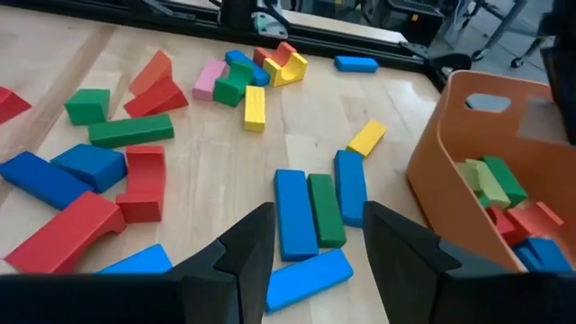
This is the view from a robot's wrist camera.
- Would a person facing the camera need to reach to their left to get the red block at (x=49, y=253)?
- No.
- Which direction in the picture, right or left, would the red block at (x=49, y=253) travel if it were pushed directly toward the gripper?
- Right.
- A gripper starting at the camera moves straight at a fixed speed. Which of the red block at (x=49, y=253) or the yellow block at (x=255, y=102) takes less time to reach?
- The red block.
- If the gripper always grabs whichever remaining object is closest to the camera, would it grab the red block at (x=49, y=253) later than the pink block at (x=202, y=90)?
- No.
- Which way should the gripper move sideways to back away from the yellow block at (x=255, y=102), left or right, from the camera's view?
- Right.
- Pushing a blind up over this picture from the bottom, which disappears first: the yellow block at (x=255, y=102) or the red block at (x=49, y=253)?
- The red block.
